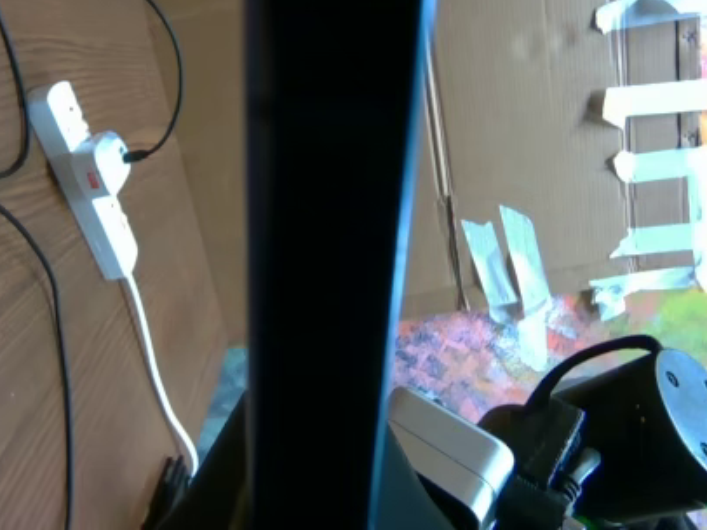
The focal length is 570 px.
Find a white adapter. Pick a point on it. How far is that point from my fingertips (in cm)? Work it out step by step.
Where the fingertips would meet: at (279, 417), depth ≈ 9.5 cm
White adapter: at (84, 156), depth ≈ 51.2 cm
Forward = object depth - fingertip depth = 51.2 - 9.5 = 41.7 cm
Right of the fingertips ≈ -18.1 cm
Down from the fingertips ≈ -8.9 cm
Straight-line distance = √(forward² + right² + down²) = √(41.7² + (-18.1)² + (-8.9)²) = 46.3 cm
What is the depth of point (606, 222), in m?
0.998
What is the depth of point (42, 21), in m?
0.562
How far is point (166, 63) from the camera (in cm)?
94.5
